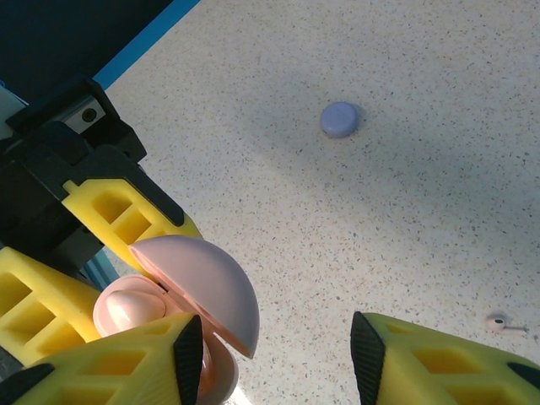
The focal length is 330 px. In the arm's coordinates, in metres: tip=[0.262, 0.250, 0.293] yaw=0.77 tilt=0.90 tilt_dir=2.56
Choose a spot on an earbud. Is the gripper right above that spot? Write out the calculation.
Earbud: pixel (495, 322)
Spot straight below the gripper: (276, 328)
Gap right in the image ≈ 0.139 m
Gap up in the image ≈ 0.014 m
Image right, in the arm's axes = (cos(yaw), sin(yaw)) = (cos(0.77), sin(0.77)) = (0.718, 0.696)
Image up, in the arm's axes = (-sin(yaw), cos(yaw)) = (-0.696, 0.718)
Move = gap right × image right + gap up × image up = 0.139 × (0.718, 0.696) + 0.014 × (-0.696, 0.718) = (0.090, 0.107) m
New position = tip + move = (0.262, 0.250) + (0.090, 0.107) = (0.352, 0.357) m
Length of the move = √(0.090² + 0.107²) = 0.140 m
Lined up (within 0.02 m)? 0.140 ≥ 0.02, so no
